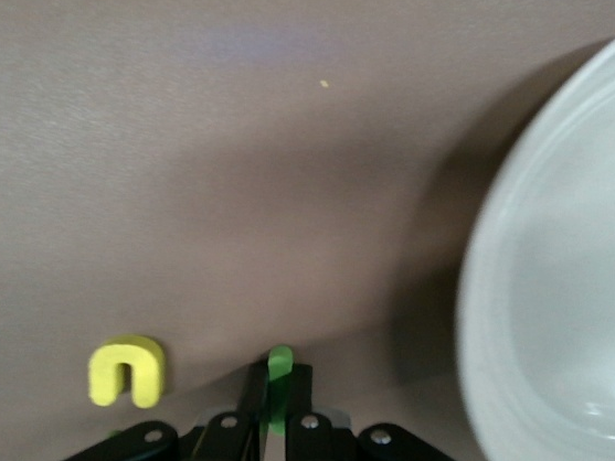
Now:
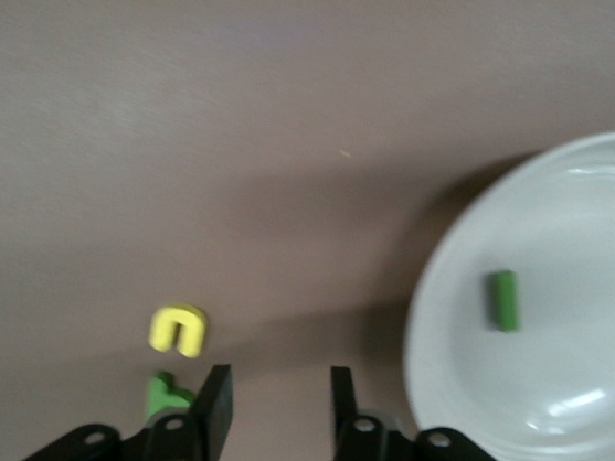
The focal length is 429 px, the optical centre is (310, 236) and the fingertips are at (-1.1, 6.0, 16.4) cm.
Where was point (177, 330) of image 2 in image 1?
[125, 374]
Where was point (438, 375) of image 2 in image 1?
[503, 381]
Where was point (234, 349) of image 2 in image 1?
[208, 387]
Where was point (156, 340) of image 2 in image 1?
[97, 391]
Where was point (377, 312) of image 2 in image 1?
[400, 323]
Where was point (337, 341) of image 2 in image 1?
[355, 373]
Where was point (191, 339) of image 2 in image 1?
[145, 383]
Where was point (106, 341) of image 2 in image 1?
[29, 402]
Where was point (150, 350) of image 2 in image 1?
[91, 406]
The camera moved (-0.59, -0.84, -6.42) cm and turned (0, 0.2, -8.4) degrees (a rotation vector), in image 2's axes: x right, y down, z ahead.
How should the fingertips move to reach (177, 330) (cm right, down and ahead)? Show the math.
In image 1: (125, 374)
Lens distortion: small
Without the rotation = (125, 374) rotated by (0, -0.2, 8.4) degrees = (105, 346)
Disparity in x = 105 - 177 = -72 px
Pixels from centre = 105 - 310 = -205 px
Depth = (focal length * move right - pixels from centre * move ahead) / disparity = (429 * (-0.59) - (-205) * (-6.42)) / (-72) = (-253.11 - 1316.1) / (-72) = -1569.21 / (-72) = 21.8 cm
Right of the camera = (x - centre x) * depth / focal length = (177 - 310) * 21.8 / 429 = -6.8 cm
Down from the camera = (y - centre y) * depth / focal length = (330 - 236) * 21.8 / 429 = 4.8 cm
Offset = (right, down, depth) - fingertips = (-6.8, 4.8, 21.8) - (-1.1, 6.0, 16.4) = (-5.7, -1.2, 5.4) cm
Would closing now pinch that exact spot? no
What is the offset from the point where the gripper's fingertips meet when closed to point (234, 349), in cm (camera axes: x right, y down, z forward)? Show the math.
In image 1: (208, 387)
Lens distortion: small
Without the rotation = (208, 387) rotated by (0, -0.2, 8.4) degrees = (185, 370)
Disparity in x = 185 - 234 = -49 px
Pixels from centre = 185 - 310 = -125 px
Depth = (focal length * move right - pixels from centre * move ahead) / disparity = (429 * (-0.59) - (-125) * (-6.42)) / (-49) = (-253.11 - 802.5) / (-49) = -1055.61 / (-49) = 21.5 cm
Right of the camera = (x - centre x) * depth / focal length = (234 - 310) * 21.5 / 429 = -3.8 cm
Down from the camera = (y - centre y) * depth / focal length = (349 - 236) * 21.5 / 429 = 5.7 cm
Offset = (right, down, depth) - fingertips = (-3.8, 5.7, 21.5) - (-1.1, 6.0, 16.4) = (-2.7, -0.3, 5.1) cm
Would closing now pinch that exact spot? no
